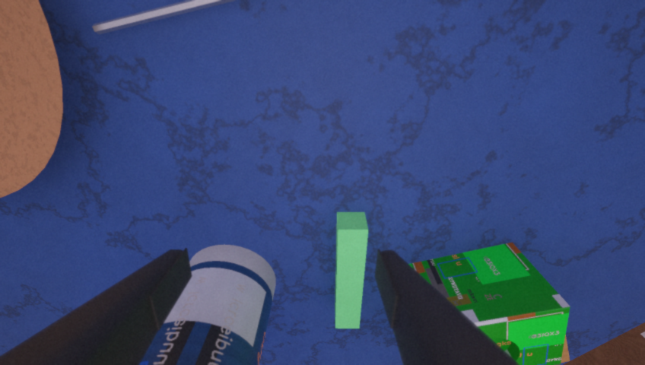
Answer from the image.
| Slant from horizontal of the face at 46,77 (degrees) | 26 |
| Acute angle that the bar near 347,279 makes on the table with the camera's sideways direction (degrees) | 90 |
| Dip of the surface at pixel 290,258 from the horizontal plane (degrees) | 0 |
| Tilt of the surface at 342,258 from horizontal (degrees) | 0 |
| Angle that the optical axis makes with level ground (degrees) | 62 |
